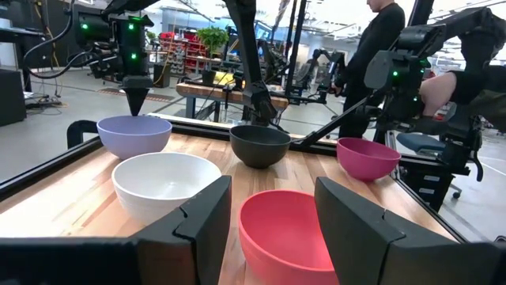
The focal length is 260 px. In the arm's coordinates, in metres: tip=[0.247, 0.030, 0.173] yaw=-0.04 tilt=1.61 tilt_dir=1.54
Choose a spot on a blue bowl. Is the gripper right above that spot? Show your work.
Blue bowl: pixel (134, 135)
Where the gripper would land: below the image
Offset right in the image ≈ -0.226 m
Offset up in the image ≈ 0.360 m
Image right, in the arm's axes = (cos(yaw), sin(yaw)) = (cos(-0.04), sin(-0.04)) = (0.999, -0.040)
Image up, in the arm's axes = (-sin(yaw), cos(yaw)) = (0.040, 0.999)
Move = offset right × image right + offset up × image up = -0.226 × (0.999, -0.040) + 0.360 × (0.040, 0.999) = (-0.211, 0.369) m
Target = tip + move = (0.247, 0.030) + (-0.211, 0.369) = (0.036, 0.399) m
Distance to move = √((-0.211)² + 0.369²) = 0.425 m
Lined up (within 0.02 m)? 0.425 ≥ 0.02, so no
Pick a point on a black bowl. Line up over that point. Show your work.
Black bowl: pixel (254, 146)
Where the gripper would land: below the image
Offset right in the image ≈ 0.001 m
Offset up in the image ≈ 0.429 m
Image right, in the arm's axes = (cos(yaw), sin(yaw)) = (cos(-0.04), sin(-0.04)) = (0.999, -0.040)
Image up, in the arm's axes = (-sin(yaw), cos(yaw)) = (0.040, 0.999)
Move = offset right × image right + offset up × image up = 0.001 × (0.999, -0.040) + 0.429 × (0.040, 0.999) = (0.018, 0.429) m
Target = tip + move = (0.247, 0.030) + (0.018, 0.429) = (0.265, 0.459) m
Distance to move = √(0.018² + 0.429²) = 0.429 m
Lined up to begin with (within 0.02 m)? 0.429 ≥ 0.02, so no
